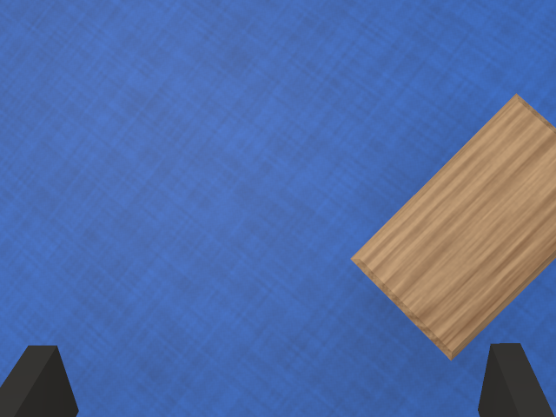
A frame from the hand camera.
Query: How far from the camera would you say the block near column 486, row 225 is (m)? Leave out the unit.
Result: 0.104
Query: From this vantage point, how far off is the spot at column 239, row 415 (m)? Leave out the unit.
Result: 0.126
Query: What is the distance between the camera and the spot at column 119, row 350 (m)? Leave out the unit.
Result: 0.133
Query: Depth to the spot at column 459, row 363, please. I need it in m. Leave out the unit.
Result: 0.118
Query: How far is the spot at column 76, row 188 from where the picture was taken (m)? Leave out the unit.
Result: 0.139
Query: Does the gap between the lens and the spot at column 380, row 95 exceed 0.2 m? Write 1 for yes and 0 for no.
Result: 0
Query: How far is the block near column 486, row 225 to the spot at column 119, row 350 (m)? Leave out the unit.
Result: 0.091
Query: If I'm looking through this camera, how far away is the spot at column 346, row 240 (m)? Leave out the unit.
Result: 0.125
